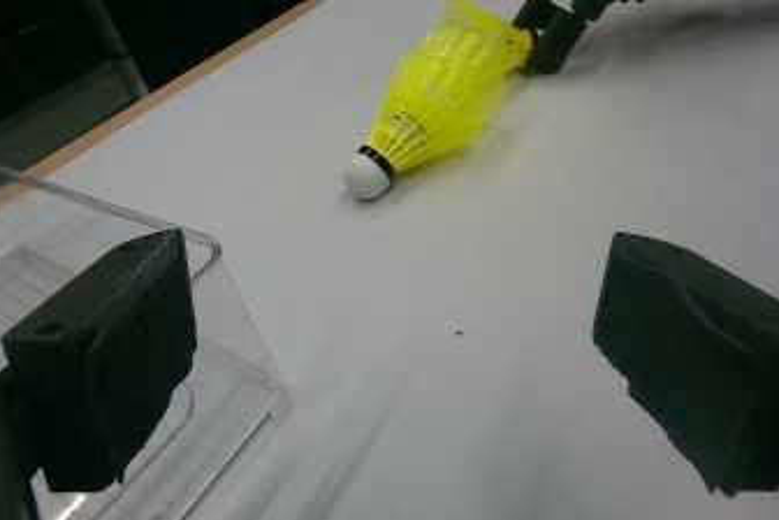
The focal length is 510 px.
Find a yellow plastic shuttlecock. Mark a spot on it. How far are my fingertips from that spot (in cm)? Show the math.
Where the fingertips would meet: pixel (406, 287), depth ≈ 11.2 cm
Yellow plastic shuttlecock: pixel (446, 96), depth ≈ 28.5 cm
Ahead = object depth − fingertip depth = 28.5 − 11.2 = 17.3 cm
Right of the fingertips ≈ 3.8 cm
Down from the fingertips ≈ -10.5 cm
Distance = √(ahead² + right² + down²) = √(17.3² + 3.8² + (-10.5)²) = 20.6 cm
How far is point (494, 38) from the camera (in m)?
0.302
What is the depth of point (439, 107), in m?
0.285
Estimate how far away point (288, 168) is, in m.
0.344
